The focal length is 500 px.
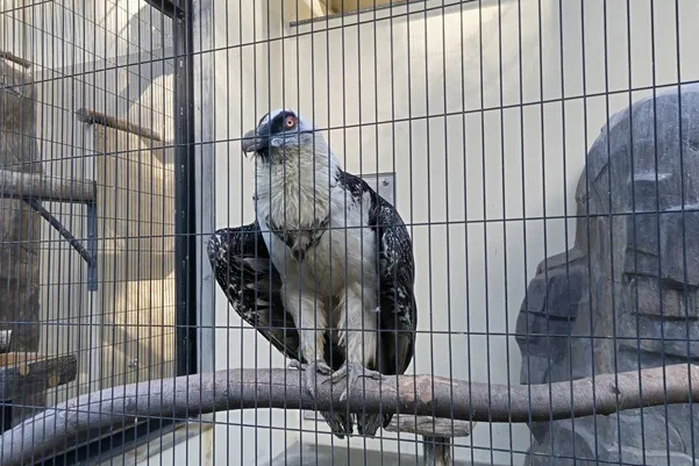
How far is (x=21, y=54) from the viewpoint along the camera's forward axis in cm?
286

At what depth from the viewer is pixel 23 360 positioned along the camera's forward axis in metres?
2.15

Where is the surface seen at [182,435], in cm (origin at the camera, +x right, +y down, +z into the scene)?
(-103, 124, 303)

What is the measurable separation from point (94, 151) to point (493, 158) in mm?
2556

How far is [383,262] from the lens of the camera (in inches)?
77.1

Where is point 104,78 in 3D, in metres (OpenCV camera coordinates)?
(-1.47, -0.92, 2.99)

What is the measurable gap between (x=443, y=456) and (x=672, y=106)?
6.74 feet

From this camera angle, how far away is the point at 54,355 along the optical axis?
8.19 ft

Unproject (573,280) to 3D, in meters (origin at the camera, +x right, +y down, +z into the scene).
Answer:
(1.40, 0.30, 3.19)

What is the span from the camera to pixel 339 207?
1919mm

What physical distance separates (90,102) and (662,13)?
3.60 m

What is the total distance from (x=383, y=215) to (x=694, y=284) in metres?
1.58

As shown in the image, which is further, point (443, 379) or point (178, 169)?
point (178, 169)

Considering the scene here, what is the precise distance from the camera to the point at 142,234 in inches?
119

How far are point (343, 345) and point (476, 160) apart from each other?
6.89 feet

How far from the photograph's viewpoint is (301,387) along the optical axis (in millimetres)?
1785

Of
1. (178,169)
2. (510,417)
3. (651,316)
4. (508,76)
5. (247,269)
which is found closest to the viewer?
(510,417)

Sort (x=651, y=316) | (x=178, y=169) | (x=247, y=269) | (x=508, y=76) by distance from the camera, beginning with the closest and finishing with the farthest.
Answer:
(x=247, y=269) < (x=651, y=316) < (x=178, y=169) < (x=508, y=76)

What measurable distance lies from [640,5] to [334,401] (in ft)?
10.7

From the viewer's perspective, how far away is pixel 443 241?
12.1 feet

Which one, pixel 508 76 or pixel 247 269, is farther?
pixel 508 76

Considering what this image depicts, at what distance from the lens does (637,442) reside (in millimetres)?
2504

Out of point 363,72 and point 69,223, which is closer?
point 69,223
